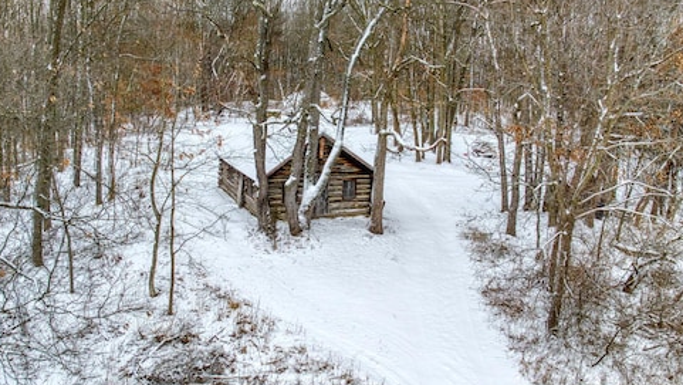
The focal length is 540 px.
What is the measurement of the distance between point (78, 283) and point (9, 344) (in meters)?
3.62

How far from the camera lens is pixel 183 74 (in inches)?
883

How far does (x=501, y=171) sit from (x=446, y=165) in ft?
32.1

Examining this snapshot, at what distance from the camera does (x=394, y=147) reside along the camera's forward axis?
33.1 meters

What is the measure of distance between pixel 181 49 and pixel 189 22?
8264 mm

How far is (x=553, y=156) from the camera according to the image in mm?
11649

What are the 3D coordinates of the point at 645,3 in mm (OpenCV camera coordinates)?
(6529, -4070, 11831)

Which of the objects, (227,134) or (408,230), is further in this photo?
(227,134)

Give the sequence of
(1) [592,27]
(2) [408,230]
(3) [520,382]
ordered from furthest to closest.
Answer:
1. (2) [408,230]
2. (1) [592,27]
3. (3) [520,382]

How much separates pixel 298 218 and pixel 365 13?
8.05m

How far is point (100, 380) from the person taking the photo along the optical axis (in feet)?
35.5

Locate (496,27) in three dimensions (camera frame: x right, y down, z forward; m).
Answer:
(5.15, -5.50, 18.15)

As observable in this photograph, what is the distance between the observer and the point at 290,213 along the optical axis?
60.1 ft

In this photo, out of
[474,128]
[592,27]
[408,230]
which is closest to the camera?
[592,27]

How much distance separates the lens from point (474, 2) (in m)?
24.9

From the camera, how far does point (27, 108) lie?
14757 millimetres

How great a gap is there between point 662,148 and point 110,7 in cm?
2188

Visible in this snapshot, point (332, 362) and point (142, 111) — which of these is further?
point (142, 111)

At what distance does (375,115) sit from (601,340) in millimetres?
11444

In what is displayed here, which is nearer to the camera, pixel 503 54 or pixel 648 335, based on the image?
pixel 648 335

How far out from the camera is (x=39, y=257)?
14826 mm

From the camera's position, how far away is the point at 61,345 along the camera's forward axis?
1182 cm

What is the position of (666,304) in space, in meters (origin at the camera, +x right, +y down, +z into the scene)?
(7.47, 2.57, 12.83)
